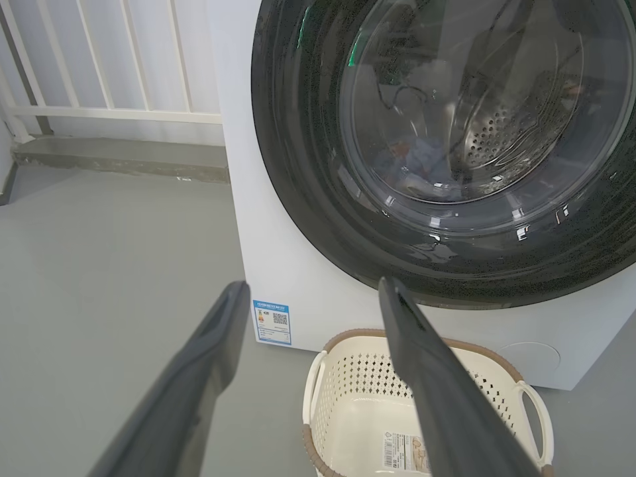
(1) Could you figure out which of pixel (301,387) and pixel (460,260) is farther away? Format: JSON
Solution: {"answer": "pixel (301,387)"}
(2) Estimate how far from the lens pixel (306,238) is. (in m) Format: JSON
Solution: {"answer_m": 0.454}
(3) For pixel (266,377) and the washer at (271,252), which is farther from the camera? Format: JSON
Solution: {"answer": "pixel (266,377)"}
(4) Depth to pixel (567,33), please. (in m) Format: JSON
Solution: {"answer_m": 0.279}
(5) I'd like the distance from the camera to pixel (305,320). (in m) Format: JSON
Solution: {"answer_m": 0.550}
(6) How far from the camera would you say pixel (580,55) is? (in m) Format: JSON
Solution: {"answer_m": 0.285}
